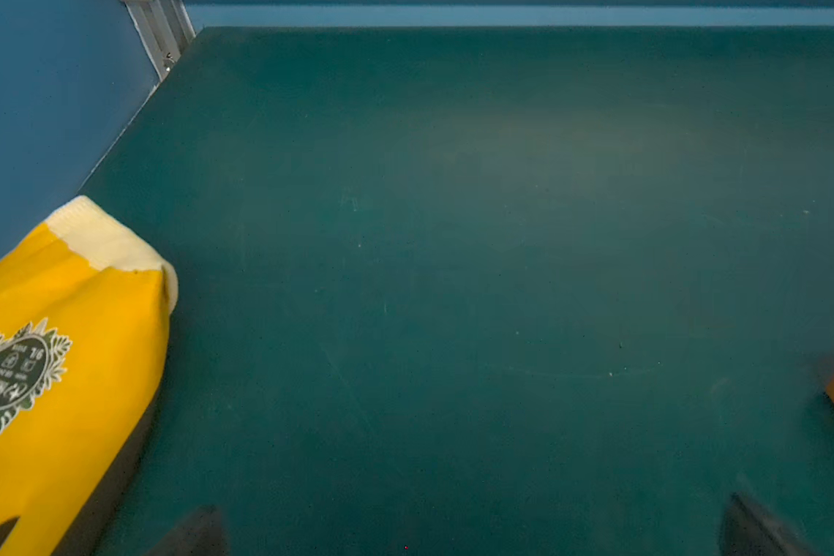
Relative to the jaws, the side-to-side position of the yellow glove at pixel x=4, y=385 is 0.169 metres left.
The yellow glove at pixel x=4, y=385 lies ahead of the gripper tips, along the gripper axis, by 0.081 metres.
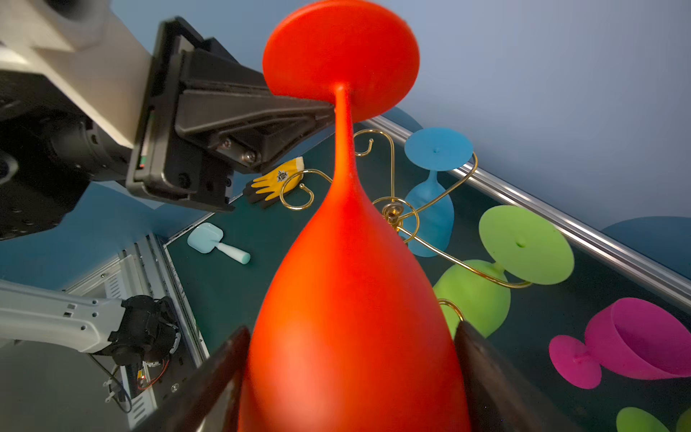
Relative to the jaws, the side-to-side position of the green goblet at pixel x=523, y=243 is 0.160 metres right.
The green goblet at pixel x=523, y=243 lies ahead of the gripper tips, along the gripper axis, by 0.114 metres.
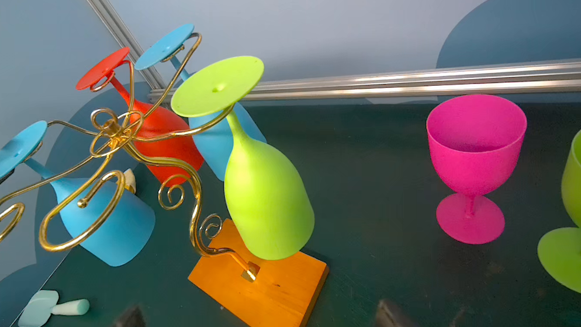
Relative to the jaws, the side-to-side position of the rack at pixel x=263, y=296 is 0.018 metres right.
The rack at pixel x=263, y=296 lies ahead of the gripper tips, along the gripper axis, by 0.233 metres.
